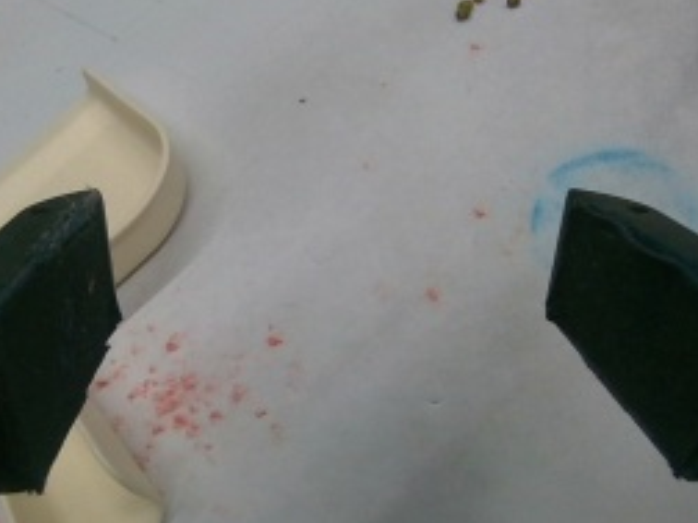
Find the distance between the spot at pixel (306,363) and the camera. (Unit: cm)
16.4
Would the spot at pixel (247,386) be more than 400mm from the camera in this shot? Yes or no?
No.
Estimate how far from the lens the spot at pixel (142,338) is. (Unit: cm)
18.2
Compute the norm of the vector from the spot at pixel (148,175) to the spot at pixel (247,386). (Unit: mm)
98
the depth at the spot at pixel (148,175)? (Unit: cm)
21.9
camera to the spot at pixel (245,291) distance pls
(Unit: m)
0.182
